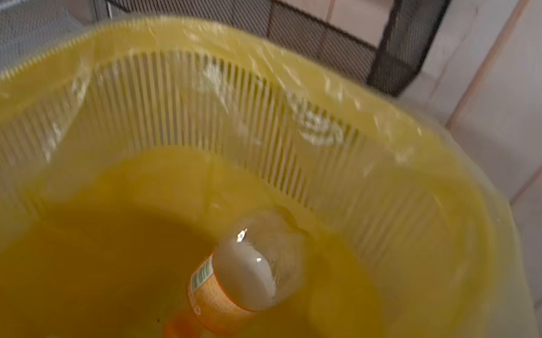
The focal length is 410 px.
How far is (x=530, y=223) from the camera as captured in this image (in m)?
0.405

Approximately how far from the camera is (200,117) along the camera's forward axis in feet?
0.968

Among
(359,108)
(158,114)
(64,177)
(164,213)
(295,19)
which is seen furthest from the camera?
(295,19)

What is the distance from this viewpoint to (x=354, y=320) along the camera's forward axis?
28.4cm

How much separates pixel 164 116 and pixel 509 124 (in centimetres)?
28.6

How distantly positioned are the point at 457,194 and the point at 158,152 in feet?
0.696

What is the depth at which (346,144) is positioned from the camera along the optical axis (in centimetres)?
24.0

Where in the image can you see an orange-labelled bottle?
[235, 285]

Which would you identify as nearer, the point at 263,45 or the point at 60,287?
the point at 263,45

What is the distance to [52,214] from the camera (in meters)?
0.263

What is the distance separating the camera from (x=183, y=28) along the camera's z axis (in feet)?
0.834

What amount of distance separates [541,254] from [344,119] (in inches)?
11.30

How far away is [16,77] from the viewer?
20.4cm

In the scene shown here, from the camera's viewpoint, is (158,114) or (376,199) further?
(158,114)

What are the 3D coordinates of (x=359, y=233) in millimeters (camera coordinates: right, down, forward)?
(51, 37, 260)

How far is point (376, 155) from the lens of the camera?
0.230 meters

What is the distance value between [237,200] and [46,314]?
170 mm

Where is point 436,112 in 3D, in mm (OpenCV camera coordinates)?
(149, -50, 403)
